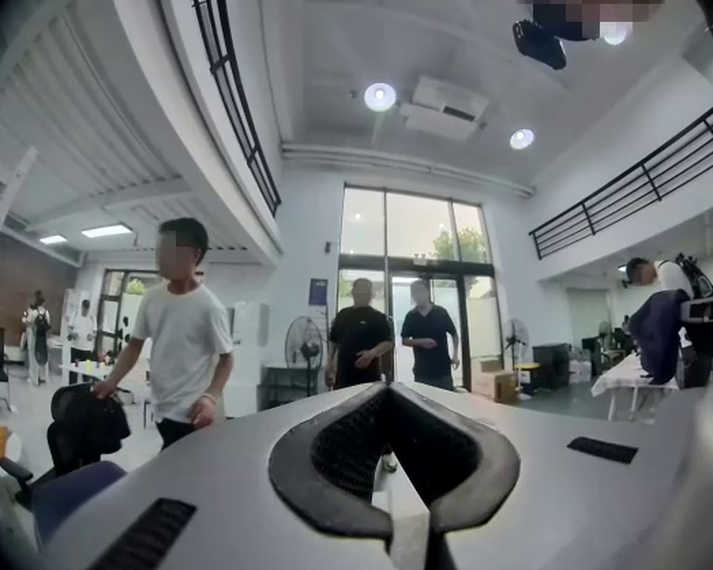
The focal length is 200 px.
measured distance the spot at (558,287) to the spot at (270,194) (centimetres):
684
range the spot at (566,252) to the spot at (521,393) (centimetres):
308
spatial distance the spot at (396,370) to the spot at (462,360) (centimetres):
136
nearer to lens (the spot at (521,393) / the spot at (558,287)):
spot at (521,393)
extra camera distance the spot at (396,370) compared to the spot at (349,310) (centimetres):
158
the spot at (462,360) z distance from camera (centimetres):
355
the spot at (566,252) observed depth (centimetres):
303
